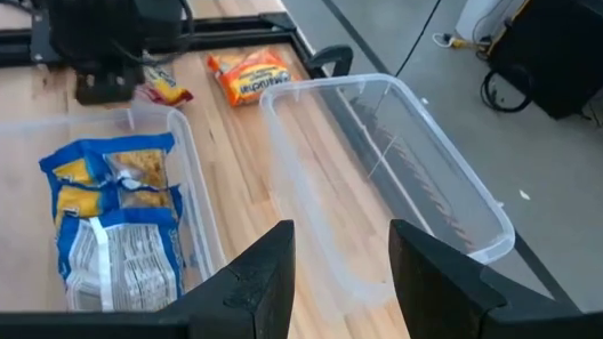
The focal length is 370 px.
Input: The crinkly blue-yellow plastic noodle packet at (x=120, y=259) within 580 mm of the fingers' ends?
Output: Yes.
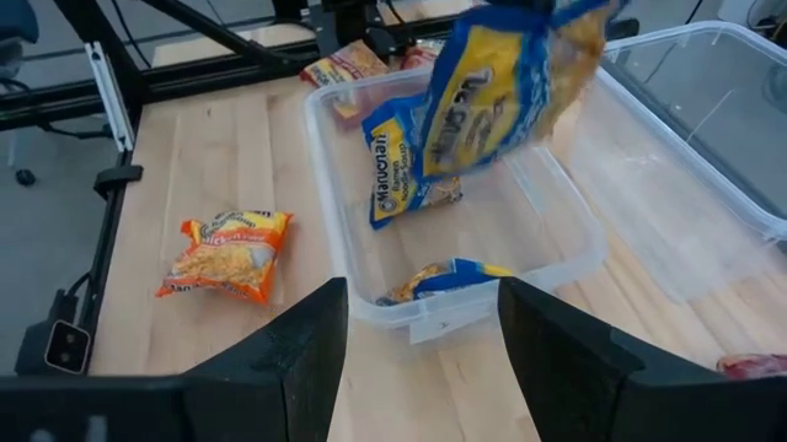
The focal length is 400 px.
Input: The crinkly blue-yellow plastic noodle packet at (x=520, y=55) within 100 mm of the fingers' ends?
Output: No.
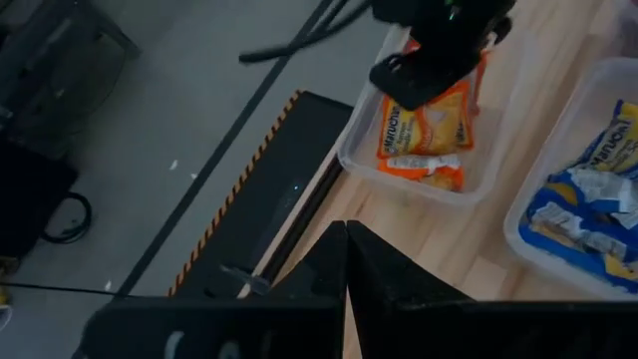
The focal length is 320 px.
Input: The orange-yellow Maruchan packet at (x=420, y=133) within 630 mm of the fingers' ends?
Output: Yes.
